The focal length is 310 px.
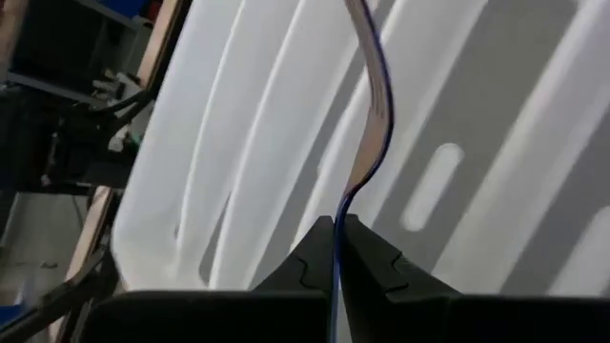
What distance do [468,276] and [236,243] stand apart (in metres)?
0.134

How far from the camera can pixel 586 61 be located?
11.0 centimetres

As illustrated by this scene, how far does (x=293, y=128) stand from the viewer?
0.608 feet

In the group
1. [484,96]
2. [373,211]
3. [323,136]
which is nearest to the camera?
[484,96]

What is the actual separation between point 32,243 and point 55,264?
1.113 meters

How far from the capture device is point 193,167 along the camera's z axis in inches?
8.85

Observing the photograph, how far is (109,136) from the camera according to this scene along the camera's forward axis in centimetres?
32.2

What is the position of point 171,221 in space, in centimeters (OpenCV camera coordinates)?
(-12.5, 4.5, 28.4)

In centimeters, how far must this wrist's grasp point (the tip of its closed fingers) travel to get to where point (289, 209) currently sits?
9.4

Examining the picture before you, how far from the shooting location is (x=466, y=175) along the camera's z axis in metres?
0.130

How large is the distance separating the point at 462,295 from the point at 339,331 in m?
0.136

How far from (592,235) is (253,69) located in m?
0.201

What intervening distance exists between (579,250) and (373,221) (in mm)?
79

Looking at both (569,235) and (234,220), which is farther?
(234,220)

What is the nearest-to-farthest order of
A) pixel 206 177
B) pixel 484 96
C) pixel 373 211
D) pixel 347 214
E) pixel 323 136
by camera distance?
pixel 347 214
pixel 484 96
pixel 373 211
pixel 323 136
pixel 206 177

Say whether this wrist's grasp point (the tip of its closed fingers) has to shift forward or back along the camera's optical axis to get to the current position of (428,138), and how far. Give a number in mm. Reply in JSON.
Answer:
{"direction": "forward", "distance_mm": 35}

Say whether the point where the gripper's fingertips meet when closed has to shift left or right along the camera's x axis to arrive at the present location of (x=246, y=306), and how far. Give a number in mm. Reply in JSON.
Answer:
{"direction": "left", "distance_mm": 17}

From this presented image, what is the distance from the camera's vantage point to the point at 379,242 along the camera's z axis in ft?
0.268

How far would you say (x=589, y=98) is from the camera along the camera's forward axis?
10.8cm

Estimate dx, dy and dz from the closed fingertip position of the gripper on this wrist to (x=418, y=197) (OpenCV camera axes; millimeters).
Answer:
(42, -7, 34)

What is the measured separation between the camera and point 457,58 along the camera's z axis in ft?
0.464

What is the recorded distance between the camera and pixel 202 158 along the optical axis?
0.735ft

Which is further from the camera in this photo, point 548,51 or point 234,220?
point 234,220

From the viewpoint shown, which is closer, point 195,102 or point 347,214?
point 347,214

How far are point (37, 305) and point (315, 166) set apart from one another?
1.176 feet

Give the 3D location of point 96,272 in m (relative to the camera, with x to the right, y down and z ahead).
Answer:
(-0.238, 0.114, 0.347)

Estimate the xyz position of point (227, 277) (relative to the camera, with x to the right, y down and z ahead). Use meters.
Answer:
(-0.053, 0.071, 0.207)
